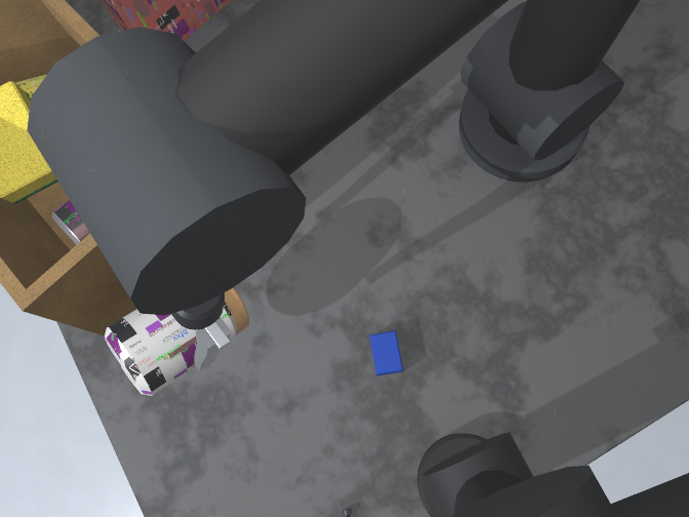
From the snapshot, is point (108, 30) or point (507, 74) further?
point (108, 30)

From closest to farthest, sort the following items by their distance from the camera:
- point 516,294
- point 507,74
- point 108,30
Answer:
point 507,74 → point 516,294 → point 108,30

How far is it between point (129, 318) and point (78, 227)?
4.35 inches

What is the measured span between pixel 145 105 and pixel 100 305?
318 mm

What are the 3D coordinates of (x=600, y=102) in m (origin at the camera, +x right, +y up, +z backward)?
(0.252, 0.154, -0.596)

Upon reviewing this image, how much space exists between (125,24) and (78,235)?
28.5 cm

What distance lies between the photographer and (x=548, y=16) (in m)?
0.498

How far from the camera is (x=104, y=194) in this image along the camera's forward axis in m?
0.295

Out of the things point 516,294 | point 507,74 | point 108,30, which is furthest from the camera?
point 108,30

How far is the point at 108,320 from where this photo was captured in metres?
0.595

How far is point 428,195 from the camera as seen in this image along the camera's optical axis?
0.708 metres

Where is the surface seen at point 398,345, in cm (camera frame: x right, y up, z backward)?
(5.7, -9.3, -64.4)

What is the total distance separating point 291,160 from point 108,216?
0.327 feet

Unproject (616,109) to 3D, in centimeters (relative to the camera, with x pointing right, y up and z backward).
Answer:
(32.2, 17.7, -71.7)

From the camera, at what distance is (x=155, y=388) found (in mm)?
531

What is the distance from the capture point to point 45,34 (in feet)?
2.143

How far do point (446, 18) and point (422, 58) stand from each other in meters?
0.024

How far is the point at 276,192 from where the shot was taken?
1.004 ft

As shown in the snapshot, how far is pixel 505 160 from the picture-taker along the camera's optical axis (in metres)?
0.674

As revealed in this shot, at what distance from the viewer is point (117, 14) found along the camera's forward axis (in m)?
0.697

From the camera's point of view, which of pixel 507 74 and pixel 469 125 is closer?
pixel 507 74

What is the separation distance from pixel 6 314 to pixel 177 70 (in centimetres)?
160.4
